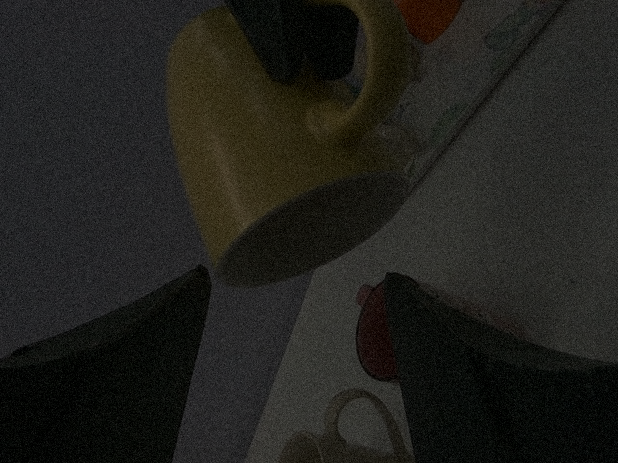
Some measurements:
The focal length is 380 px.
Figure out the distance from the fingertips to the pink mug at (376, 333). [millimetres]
213 mm
